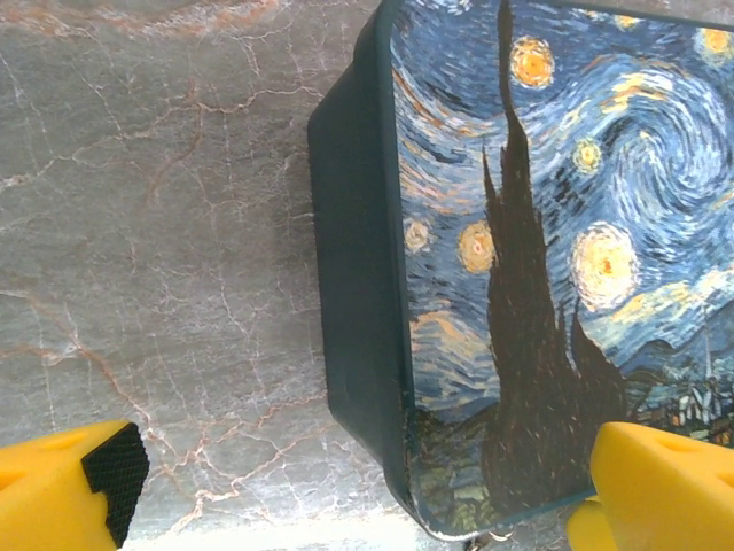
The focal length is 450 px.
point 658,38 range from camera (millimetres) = 122
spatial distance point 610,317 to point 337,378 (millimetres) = 84
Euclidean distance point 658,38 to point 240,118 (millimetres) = 129
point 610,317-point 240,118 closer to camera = point 610,317
